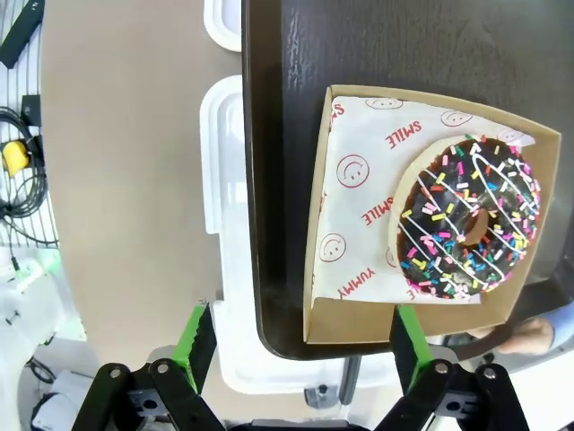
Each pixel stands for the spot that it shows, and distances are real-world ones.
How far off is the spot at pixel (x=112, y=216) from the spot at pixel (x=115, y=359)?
approx. 0.271 m
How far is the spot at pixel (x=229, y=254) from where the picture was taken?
approx. 0.407 m
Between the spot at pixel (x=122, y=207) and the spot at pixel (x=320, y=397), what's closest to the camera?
the spot at pixel (x=122, y=207)
